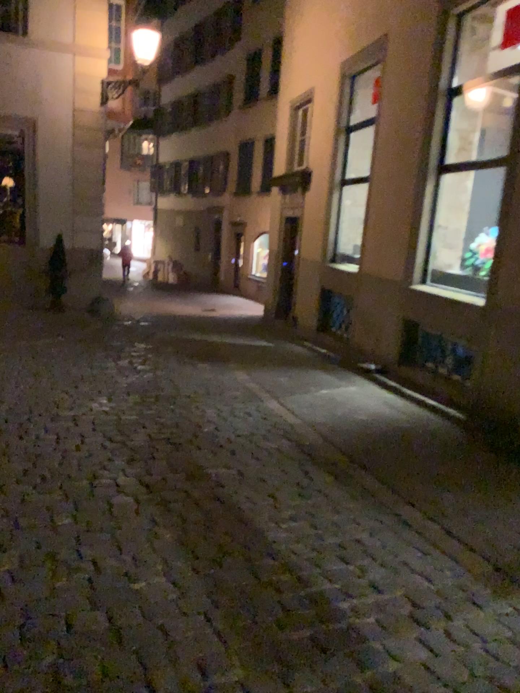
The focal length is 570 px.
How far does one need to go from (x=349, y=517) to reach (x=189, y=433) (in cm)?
161

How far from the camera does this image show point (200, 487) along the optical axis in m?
3.38

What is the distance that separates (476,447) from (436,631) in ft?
8.18

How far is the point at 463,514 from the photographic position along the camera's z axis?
130 inches

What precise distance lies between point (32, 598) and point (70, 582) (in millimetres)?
165

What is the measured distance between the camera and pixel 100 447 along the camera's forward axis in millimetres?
3857

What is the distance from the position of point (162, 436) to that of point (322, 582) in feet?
6.77

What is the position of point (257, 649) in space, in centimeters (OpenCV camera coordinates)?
(-1, 109, 198)

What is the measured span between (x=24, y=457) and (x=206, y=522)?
133 cm

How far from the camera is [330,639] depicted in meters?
2.10

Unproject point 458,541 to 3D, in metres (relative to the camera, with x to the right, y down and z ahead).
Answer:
(1.05, 1.07, 2.99)

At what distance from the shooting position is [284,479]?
3662 millimetres

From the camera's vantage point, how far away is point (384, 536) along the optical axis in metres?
2.99

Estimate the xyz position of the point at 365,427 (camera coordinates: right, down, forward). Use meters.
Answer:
(0.92, 0.76, 4.87)

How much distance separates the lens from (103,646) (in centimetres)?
193

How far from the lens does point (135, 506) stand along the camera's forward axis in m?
3.01

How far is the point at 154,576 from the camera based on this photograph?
93.4 inches
